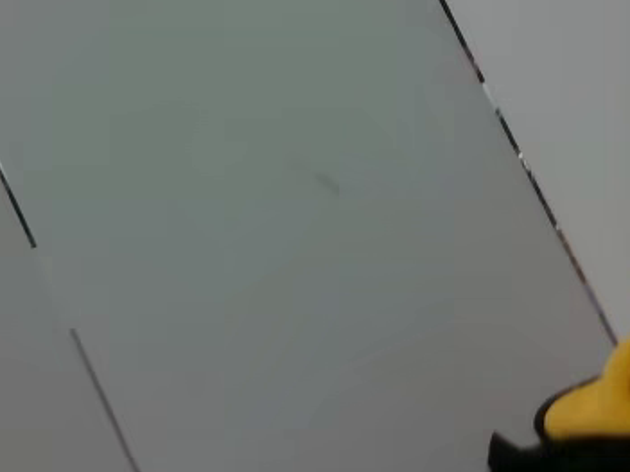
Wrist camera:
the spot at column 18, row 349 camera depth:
76 centimetres
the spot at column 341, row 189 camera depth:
85 centimetres
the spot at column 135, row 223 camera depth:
79 centimetres
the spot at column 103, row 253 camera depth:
78 centimetres
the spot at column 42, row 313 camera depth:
76 centimetres
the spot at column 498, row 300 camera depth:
89 centimetres
